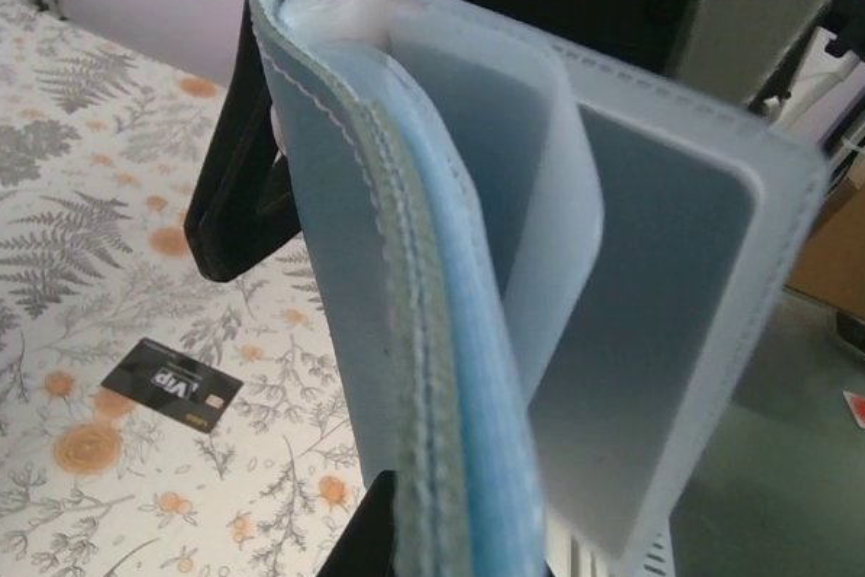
Input: Question for the scene: gripper goes 73 cm ahead in its facing direction — is the black card still beyond it? True or false?
Output: False.
Input: Sideways distance, fingertips to the black card (cm)?
Output: 20.2 left
